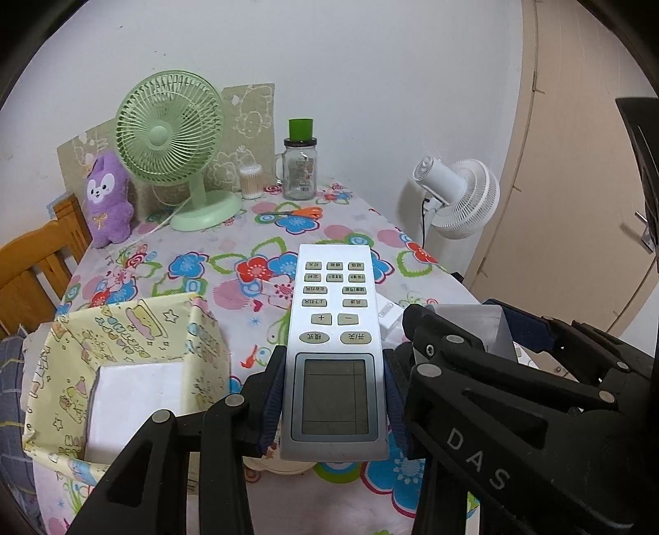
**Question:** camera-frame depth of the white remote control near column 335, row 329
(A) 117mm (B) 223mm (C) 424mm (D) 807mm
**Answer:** A

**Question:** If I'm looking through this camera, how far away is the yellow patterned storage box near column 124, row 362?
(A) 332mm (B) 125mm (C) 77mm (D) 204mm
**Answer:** D

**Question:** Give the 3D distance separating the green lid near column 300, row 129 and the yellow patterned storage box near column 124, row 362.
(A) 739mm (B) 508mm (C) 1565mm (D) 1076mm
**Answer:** B

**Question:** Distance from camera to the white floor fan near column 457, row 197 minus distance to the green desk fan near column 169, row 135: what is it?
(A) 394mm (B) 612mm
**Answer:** A

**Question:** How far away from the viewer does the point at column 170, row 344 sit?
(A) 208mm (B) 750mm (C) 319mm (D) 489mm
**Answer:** A

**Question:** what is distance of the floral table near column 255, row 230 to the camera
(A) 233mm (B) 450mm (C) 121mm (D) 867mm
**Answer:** B

